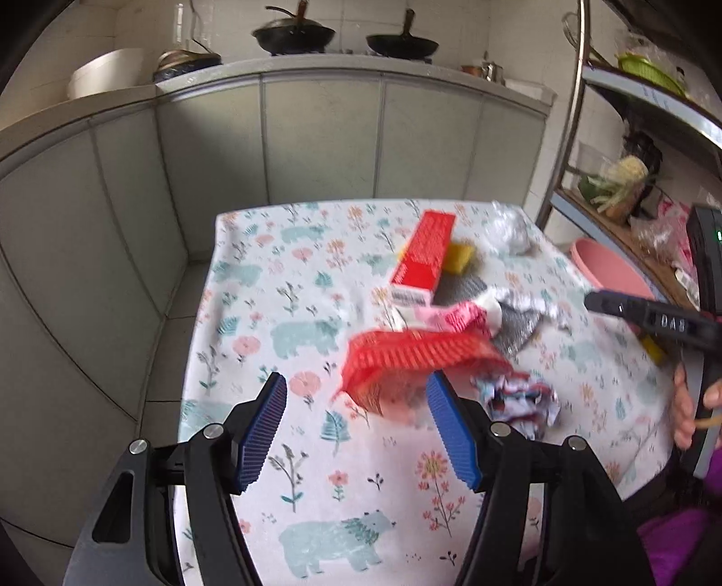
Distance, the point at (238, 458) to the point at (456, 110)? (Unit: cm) Somewhere around 111.7 centimetres.
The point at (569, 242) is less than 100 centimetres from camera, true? Yes.
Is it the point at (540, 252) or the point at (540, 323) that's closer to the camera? It looks like the point at (540, 323) is nearer.
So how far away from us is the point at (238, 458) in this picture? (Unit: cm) Its depth is about 6.5 centimetres.
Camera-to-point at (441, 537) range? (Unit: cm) The depth is 11.8 centimetres.
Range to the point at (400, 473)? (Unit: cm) The point at (400, 473) sits about 15.0 centimetres away.
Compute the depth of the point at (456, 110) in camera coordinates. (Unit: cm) Roughly 78.7 centimetres.
